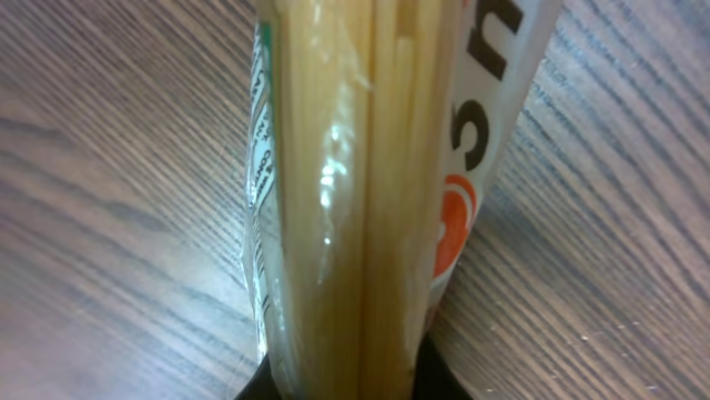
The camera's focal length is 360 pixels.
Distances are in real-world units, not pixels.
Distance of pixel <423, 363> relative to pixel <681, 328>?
~101 mm.
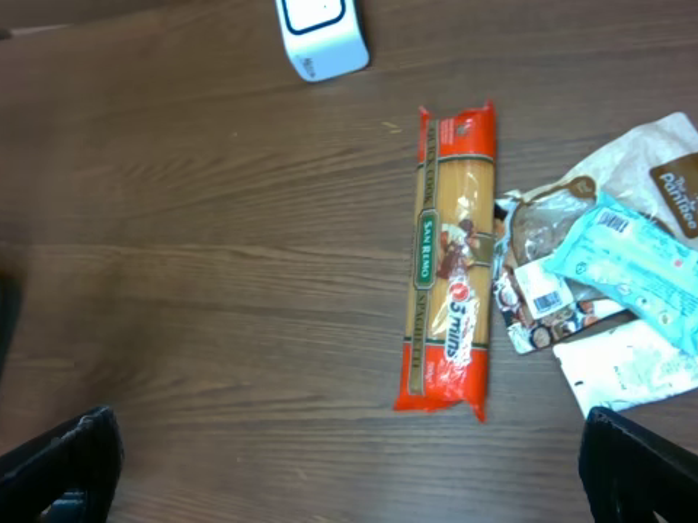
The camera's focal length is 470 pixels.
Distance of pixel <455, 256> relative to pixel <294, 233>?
~202 mm.
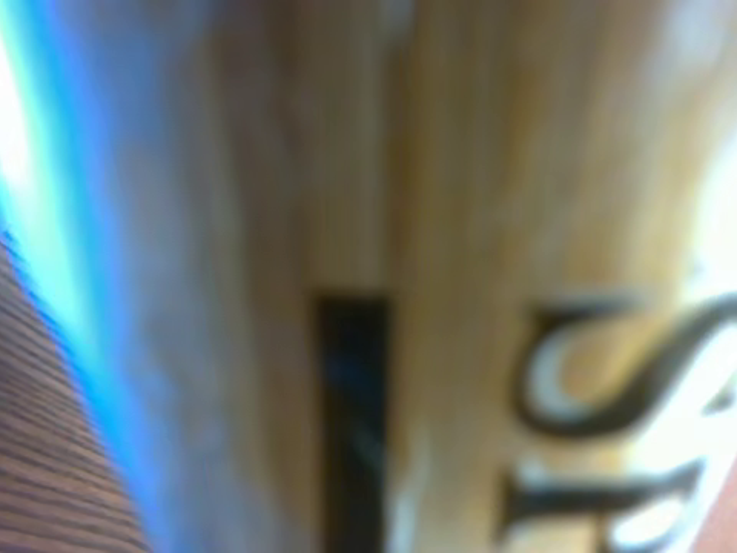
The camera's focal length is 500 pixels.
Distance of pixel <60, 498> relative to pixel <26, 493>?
~10 mm.
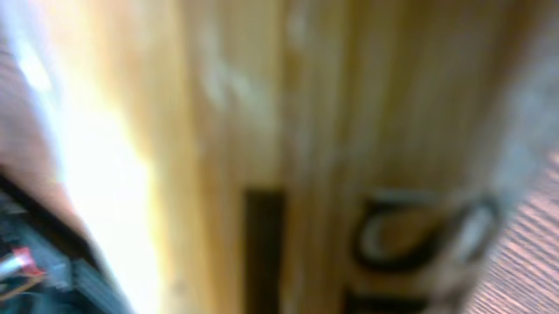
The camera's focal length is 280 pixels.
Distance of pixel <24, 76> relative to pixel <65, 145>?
~63 mm.
